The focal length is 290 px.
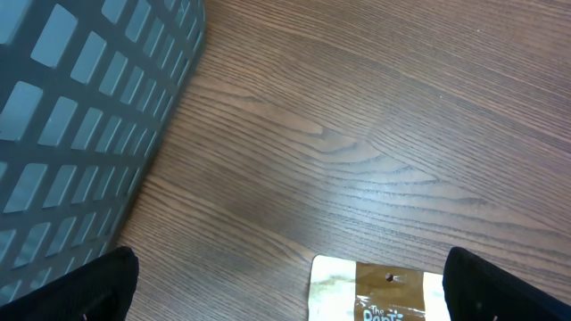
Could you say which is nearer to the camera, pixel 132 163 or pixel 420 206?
pixel 132 163

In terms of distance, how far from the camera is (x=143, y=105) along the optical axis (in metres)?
0.241

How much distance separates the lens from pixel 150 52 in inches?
8.66

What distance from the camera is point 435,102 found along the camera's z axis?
1.016 ft

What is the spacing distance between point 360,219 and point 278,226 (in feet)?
0.280

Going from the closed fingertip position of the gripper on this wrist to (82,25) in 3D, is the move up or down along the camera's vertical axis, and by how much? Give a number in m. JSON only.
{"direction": "up", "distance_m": 0.104}

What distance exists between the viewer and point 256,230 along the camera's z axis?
302mm

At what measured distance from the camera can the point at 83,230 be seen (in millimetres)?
226

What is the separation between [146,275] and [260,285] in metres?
0.119

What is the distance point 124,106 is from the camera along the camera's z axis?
21.5 cm

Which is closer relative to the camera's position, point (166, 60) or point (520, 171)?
point (166, 60)

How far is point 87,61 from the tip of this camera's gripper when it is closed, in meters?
0.158

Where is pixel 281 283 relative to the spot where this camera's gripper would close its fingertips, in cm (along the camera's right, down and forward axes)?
(-0.4, 9.2, 20.1)

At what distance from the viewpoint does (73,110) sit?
0.543ft

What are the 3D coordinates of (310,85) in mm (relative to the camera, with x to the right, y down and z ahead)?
(26, -82, 314)

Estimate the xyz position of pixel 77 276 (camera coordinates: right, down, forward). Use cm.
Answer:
(-5.0, 2.8, 6.9)

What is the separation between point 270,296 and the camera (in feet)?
0.971

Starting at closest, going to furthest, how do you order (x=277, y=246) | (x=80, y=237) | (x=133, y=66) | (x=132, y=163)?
(x=133, y=66)
(x=80, y=237)
(x=132, y=163)
(x=277, y=246)

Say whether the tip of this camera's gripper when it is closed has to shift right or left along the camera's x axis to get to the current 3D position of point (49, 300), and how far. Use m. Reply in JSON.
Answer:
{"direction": "left", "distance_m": 0.049}

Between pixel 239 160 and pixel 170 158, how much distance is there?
0.243ft

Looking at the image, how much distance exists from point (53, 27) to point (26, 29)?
0.044ft

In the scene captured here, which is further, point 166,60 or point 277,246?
point 277,246

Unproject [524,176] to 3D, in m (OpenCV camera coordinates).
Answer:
(0.249, 0.016, 0.301)

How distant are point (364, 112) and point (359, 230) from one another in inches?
4.88

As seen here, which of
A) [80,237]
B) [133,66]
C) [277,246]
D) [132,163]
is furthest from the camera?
[277,246]

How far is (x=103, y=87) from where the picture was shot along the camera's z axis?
0.184m

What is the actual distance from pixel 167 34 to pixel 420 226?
0.297 metres
